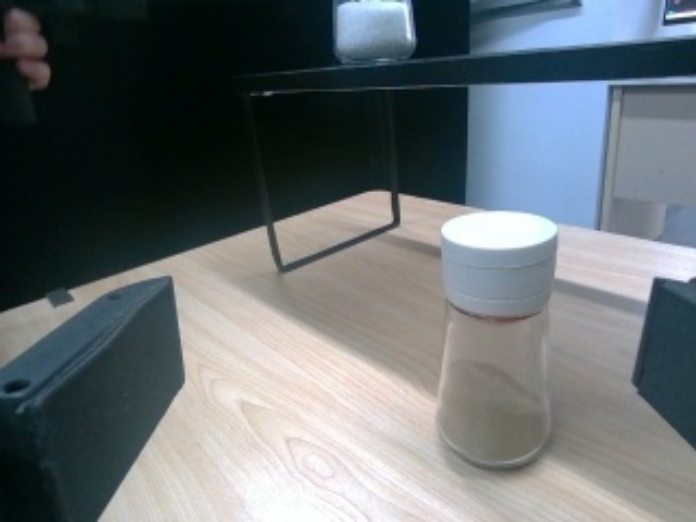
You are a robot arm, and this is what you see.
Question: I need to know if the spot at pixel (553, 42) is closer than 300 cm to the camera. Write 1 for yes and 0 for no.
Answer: 1

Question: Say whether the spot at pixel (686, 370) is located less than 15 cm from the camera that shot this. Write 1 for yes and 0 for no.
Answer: 1

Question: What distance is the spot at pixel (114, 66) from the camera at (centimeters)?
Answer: Somewhere near 125.9 cm.

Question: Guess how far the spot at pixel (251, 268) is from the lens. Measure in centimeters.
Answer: Somewhere near 68.8 cm.

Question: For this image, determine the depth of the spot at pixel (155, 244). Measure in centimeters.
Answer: It's about 142.5 cm away.

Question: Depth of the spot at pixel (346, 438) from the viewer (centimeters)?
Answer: Maybe 35.2 cm.

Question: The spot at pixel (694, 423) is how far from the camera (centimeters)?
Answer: The depth is 7.8 cm.

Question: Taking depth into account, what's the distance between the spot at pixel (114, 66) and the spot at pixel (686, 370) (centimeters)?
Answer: That's roughly 145.8 cm.

